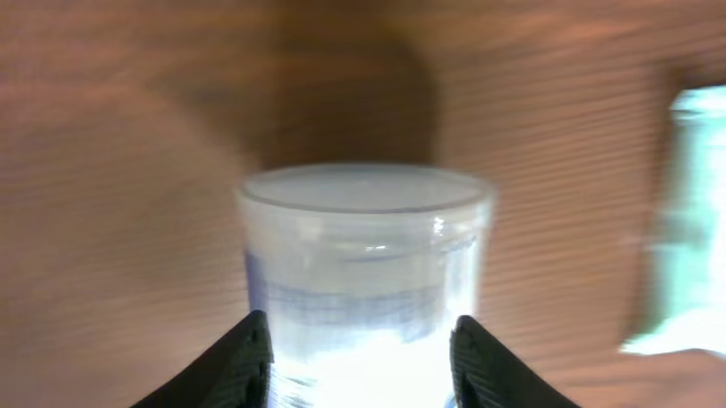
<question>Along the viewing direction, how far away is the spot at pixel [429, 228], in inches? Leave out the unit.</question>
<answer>6</answer>
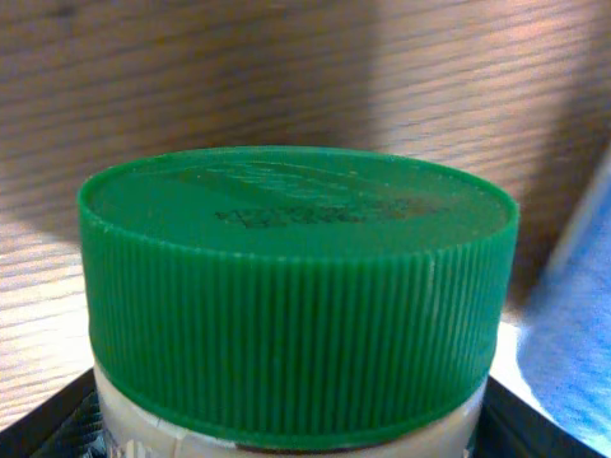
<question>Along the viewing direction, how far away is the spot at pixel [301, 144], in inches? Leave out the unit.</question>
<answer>4</answer>
